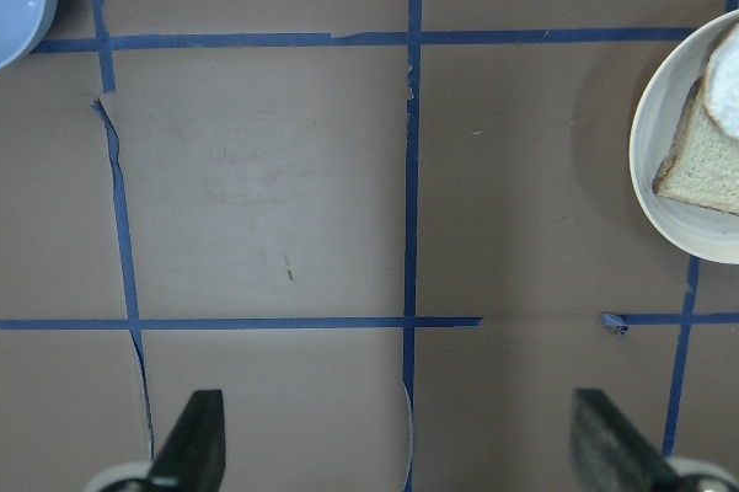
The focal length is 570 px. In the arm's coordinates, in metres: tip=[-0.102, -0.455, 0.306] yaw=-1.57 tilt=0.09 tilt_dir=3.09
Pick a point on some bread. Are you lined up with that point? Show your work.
Bread: pixel (699, 171)
Going straight down, the gripper lands at: (367, 192)
Gap right in the picture ≈ 0.256 m
Gap up in the picture ≈ 0.015 m
Picture right, in the arm's axes = (cos(yaw), sin(yaw)) = (cos(-1.57), sin(-1.57)) = (0.001, -1.000)
Picture up, in the arm's axes = (-sin(yaw), cos(yaw)) = (1.000, 0.001)
Move = gap right · picture right + gap up · picture up = 0.256 · (0.001, -1.000) + 0.015 · (1.000, 0.001) = (0.015, -0.256) m
Goal = tip + move = (-0.102, -0.455) + (0.015, -0.256) = (-0.087, -0.711) m
Distance to move = √(0.015² + (-0.256)²) = 0.256 m
Lined up (within 0.02 m)? 0.256 ≥ 0.02, so no
